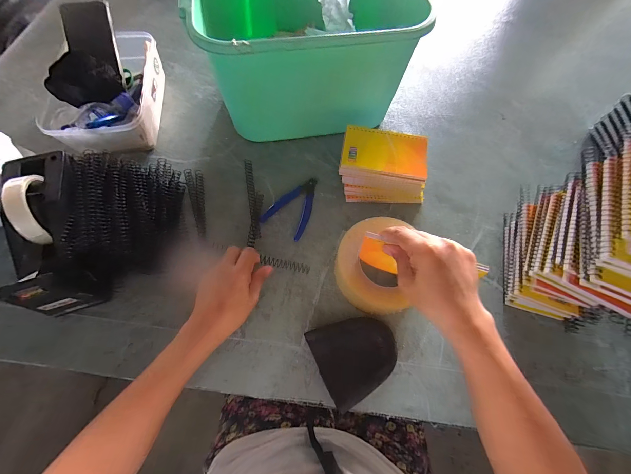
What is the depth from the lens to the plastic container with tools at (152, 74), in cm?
47.2
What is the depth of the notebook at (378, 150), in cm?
41.9
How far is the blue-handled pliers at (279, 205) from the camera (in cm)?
43.9
